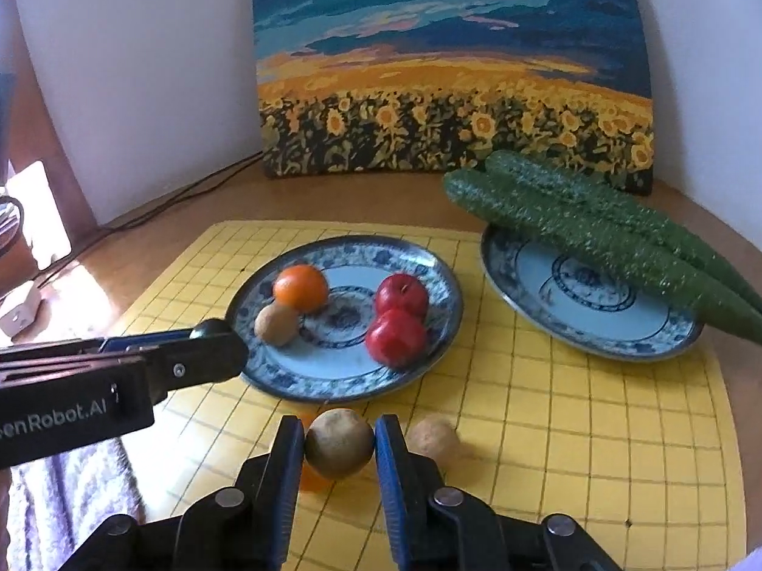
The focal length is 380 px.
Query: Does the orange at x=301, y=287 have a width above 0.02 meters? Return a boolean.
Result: true
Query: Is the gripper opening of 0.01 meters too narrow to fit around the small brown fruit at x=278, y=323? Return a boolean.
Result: true
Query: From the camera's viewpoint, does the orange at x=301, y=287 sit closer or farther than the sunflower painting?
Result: closer
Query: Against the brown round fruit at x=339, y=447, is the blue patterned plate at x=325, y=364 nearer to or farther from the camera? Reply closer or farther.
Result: farther
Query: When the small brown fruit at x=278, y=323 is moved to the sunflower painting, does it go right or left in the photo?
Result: right
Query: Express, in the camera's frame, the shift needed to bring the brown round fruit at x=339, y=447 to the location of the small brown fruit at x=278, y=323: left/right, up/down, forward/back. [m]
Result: 0.036 left, then 0.041 up, then 0.098 forward
